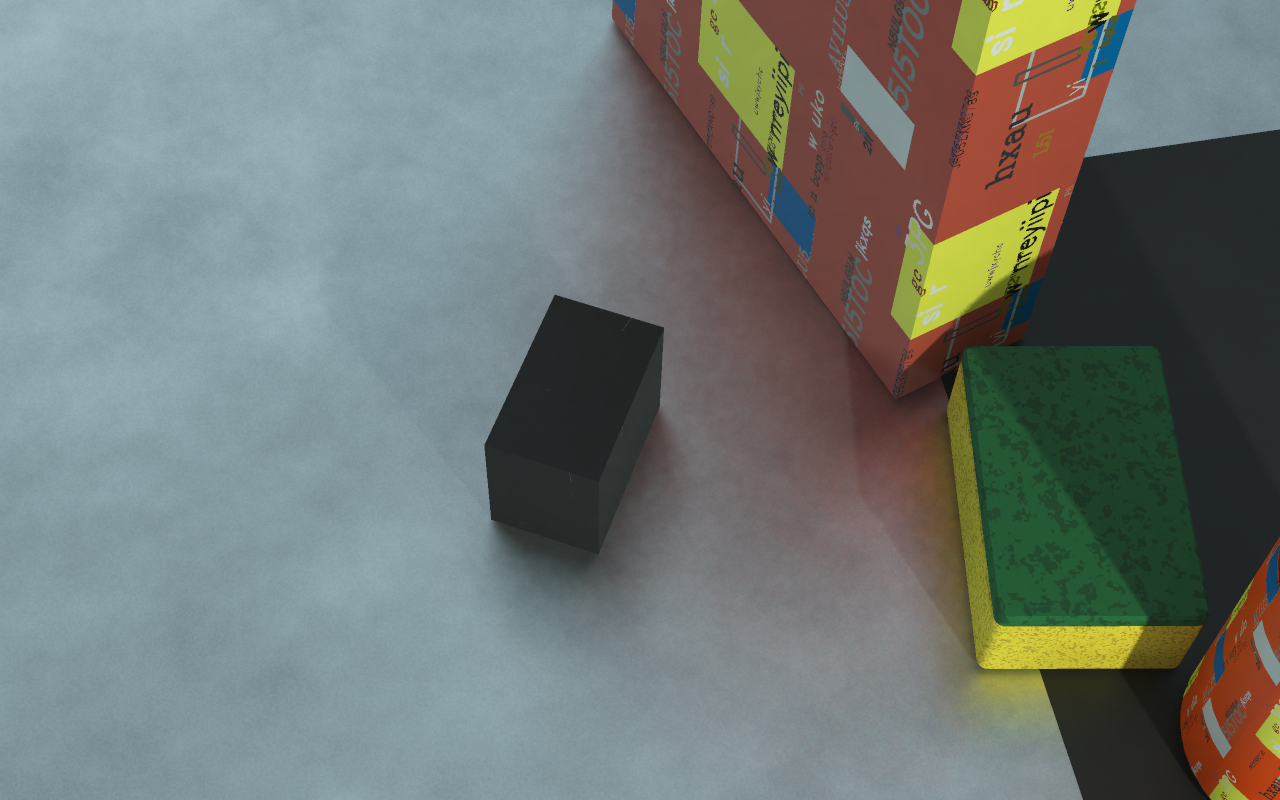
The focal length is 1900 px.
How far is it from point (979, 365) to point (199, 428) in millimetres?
262

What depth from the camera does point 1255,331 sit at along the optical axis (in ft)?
2.22

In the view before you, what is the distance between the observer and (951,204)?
0.57 m

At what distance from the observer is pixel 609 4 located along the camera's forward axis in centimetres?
75.6

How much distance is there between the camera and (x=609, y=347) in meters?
0.61

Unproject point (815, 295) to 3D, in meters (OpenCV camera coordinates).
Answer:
(0.063, -0.037, 0.681)

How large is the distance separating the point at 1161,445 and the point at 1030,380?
0.05 metres

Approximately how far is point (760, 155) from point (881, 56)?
0.12 m

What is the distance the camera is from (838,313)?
67.0cm

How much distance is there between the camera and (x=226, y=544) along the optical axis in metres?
0.62

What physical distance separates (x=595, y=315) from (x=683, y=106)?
138 millimetres

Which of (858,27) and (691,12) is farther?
(691,12)

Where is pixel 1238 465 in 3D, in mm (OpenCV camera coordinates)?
(203, 22, 646)

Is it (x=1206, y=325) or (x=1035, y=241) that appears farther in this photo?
(x=1206, y=325)

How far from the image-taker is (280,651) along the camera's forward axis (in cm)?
60.1

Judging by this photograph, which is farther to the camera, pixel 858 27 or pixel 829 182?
pixel 829 182

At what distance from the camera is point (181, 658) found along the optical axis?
0.60 m
